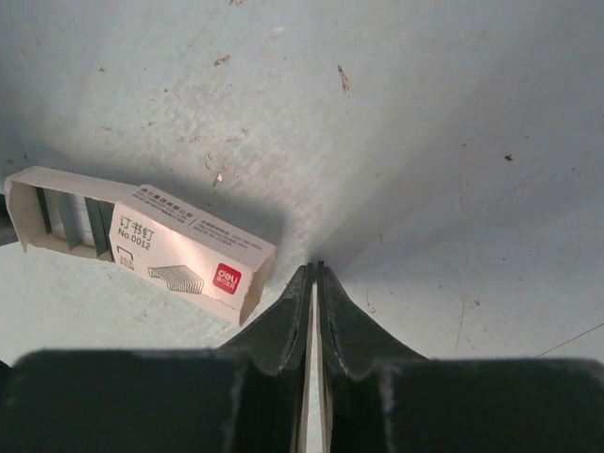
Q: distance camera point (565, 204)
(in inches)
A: Approximately 4.6 in.
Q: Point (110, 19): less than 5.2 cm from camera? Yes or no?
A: No.
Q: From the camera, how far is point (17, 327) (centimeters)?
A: Approximately 21.3 cm.
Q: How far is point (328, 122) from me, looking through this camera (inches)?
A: Approximately 4.9 in.
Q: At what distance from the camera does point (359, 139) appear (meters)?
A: Approximately 0.124 m.
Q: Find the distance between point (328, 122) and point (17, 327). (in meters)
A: Approximately 0.197 m.
